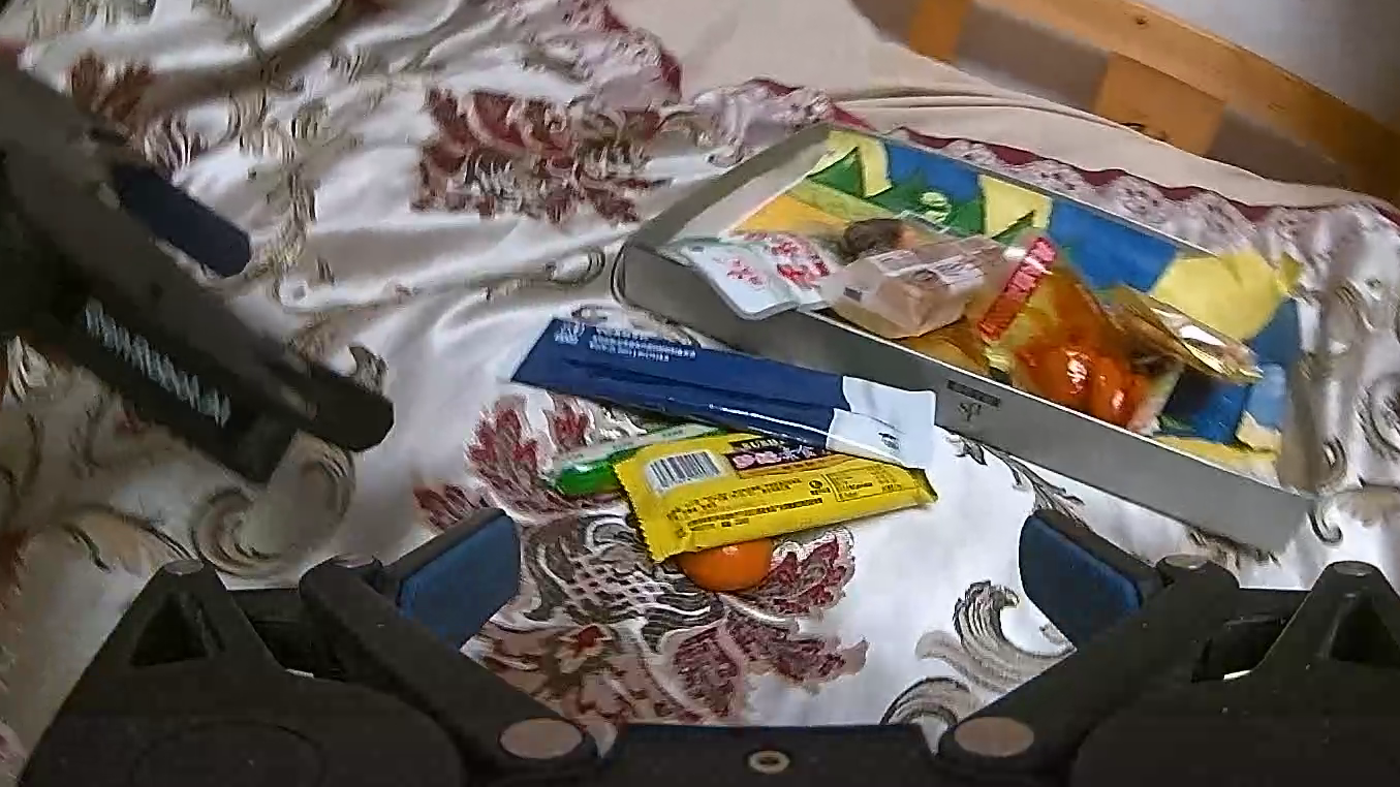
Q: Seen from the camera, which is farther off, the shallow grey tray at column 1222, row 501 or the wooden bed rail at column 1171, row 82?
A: the wooden bed rail
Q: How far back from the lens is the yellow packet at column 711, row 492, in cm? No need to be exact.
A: 25 centimeters
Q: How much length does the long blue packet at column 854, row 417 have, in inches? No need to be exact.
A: 6 inches
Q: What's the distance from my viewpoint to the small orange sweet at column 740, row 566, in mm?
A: 250 millimeters
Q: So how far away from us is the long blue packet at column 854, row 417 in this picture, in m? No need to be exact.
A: 0.29 meters
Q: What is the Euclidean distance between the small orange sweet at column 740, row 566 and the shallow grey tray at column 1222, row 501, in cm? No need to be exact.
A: 20 centimeters
